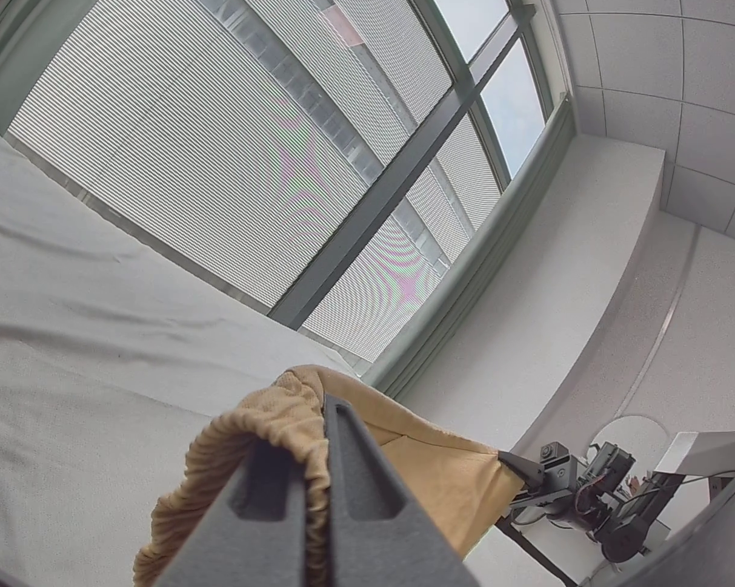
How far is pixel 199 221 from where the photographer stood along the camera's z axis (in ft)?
3.54

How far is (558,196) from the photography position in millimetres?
2246

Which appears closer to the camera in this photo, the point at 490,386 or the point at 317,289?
the point at 317,289

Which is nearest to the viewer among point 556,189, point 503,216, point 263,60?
point 263,60

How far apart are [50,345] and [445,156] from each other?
5.979ft

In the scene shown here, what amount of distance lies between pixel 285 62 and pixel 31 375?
1250 millimetres

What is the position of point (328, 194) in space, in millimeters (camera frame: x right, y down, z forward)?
(-176, -457, 1401)

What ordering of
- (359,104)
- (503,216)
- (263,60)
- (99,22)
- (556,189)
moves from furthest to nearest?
1. (556,189)
2. (503,216)
3. (359,104)
4. (263,60)
5. (99,22)

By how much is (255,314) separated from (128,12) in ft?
3.95

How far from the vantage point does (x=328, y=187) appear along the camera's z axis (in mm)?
1384

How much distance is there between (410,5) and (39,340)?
73.15 inches

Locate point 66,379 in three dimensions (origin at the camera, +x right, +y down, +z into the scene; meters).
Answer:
(-0.365, 0.128, 0.284)

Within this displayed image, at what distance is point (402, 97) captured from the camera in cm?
140.2

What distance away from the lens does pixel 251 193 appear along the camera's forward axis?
1.16m

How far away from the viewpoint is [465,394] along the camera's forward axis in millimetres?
2039

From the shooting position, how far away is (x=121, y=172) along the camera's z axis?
80.6 cm

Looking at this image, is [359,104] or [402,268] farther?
[402,268]

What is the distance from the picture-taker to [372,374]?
1.93 metres

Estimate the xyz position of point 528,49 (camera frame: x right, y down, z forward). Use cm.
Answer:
(128.4, -171.4, 180.8)

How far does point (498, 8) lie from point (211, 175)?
2175mm

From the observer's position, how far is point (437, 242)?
189.8cm

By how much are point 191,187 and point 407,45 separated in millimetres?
1245
